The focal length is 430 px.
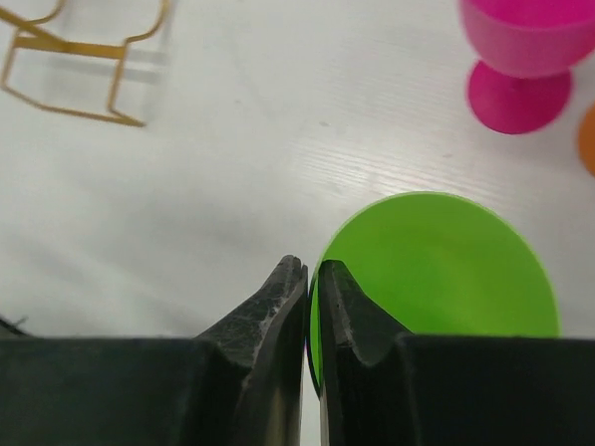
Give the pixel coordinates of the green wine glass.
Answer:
(439,269)

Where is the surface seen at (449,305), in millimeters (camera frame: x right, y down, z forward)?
(63, 34, 176)

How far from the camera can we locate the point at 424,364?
0.109 feet

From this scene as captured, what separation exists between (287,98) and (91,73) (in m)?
0.24

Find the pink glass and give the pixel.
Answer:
[538, 20]

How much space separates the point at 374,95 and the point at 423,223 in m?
0.23

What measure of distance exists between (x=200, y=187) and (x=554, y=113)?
1.002ft

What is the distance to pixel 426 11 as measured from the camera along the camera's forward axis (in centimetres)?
34.8

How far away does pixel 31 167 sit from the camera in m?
0.50

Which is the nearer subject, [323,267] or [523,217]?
[323,267]

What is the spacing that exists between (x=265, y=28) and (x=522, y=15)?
0.789ft

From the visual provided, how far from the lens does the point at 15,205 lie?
0.51 metres

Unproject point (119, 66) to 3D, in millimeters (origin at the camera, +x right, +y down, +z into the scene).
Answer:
(-167, -148, 409)

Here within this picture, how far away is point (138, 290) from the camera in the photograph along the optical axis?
1.413 feet

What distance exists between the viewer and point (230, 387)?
44 millimetres

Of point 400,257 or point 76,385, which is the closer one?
point 76,385

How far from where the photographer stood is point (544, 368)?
0.03 m

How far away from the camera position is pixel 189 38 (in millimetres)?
435

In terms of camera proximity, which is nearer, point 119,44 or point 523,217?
point 523,217
